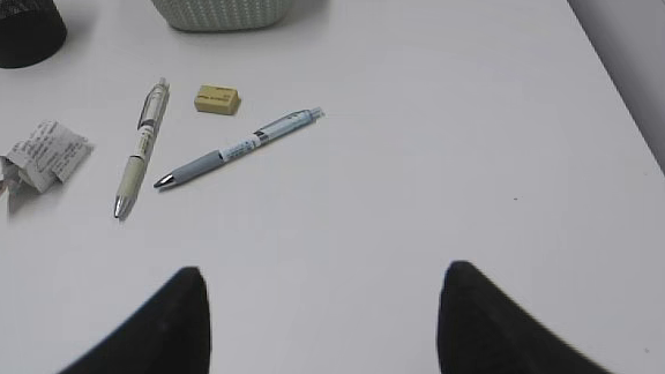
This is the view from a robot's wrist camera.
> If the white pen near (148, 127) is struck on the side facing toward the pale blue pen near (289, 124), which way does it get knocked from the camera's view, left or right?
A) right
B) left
B
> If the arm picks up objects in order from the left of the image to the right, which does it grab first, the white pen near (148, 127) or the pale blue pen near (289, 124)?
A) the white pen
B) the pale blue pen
A
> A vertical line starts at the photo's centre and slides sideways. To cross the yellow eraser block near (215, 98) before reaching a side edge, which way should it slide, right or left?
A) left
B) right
A
